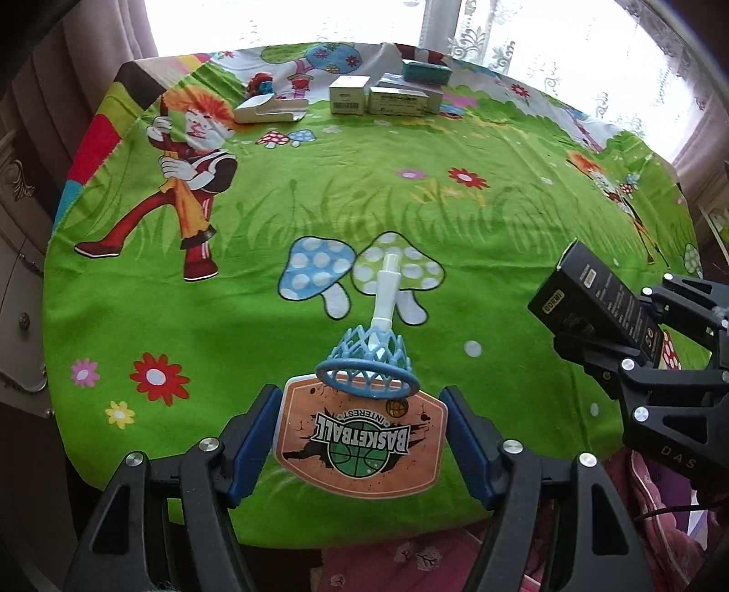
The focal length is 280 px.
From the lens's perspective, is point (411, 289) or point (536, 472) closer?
point (536, 472)

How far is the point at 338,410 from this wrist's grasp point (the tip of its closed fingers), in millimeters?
36

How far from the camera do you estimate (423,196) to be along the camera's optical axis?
0.211 metres

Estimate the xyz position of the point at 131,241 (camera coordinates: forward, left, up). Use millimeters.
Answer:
(150, 168, 51)

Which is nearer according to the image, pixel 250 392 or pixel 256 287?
pixel 250 392

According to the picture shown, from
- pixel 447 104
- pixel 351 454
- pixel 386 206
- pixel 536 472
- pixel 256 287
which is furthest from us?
pixel 447 104

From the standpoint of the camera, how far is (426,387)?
0.136 meters

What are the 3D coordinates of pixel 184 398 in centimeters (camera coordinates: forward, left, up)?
(12.3, 9.3, -4.6)

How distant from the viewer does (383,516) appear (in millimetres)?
109

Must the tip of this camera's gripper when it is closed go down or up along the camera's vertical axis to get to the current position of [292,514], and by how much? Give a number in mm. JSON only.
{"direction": "down", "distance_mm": 62}

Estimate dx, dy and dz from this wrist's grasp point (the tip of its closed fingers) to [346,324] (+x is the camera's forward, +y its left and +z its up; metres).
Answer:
(0.022, 0.008, 0.028)

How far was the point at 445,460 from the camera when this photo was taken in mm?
121

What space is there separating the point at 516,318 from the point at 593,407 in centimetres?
8.7

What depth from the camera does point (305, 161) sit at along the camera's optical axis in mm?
228

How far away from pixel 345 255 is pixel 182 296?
0.108 metres

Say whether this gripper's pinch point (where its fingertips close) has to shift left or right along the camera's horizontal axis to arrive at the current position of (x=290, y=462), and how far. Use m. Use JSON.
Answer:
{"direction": "left", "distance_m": 0.026}

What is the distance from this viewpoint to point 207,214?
7.56 inches

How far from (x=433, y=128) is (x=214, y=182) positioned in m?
0.255

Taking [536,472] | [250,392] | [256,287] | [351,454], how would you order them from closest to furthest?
1. [536,472]
2. [351,454]
3. [250,392]
4. [256,287]

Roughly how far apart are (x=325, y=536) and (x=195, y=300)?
15.1 cm

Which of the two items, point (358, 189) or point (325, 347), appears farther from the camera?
point (358, 189)

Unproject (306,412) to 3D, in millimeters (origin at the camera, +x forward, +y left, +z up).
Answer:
(97, 20, -37)

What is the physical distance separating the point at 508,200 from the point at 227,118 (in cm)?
32.9

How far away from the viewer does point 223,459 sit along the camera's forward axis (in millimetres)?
66

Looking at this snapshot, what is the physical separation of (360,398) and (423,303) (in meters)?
0.080

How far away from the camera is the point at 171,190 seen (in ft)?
0.606

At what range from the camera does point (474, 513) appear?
0.110m
